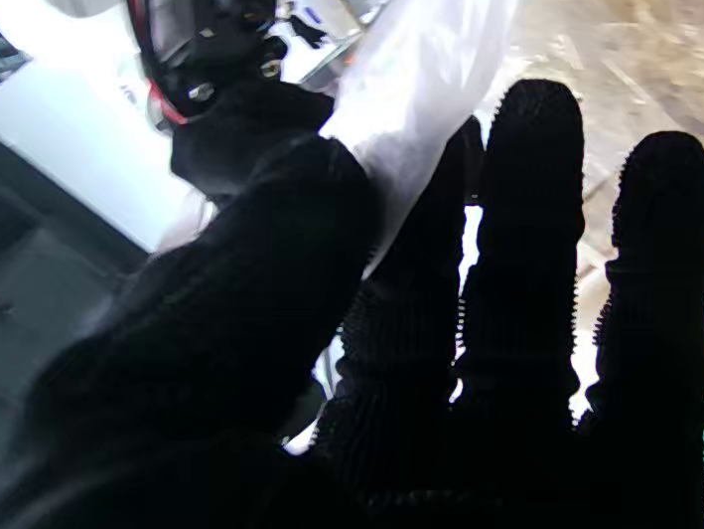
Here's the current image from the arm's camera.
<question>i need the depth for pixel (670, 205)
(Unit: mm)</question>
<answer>About 103 mm.</answer>
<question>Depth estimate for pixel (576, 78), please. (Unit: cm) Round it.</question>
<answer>About 44 cm.</answer>
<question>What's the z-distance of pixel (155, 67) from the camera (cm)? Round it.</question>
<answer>About 25 cm.</answer>
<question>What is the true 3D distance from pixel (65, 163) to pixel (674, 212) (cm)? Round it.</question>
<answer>About 398 cm.</answer>
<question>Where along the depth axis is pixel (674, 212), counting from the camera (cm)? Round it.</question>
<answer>About 10 cm.</answer>
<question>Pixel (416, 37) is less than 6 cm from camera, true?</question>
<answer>No.</answer>
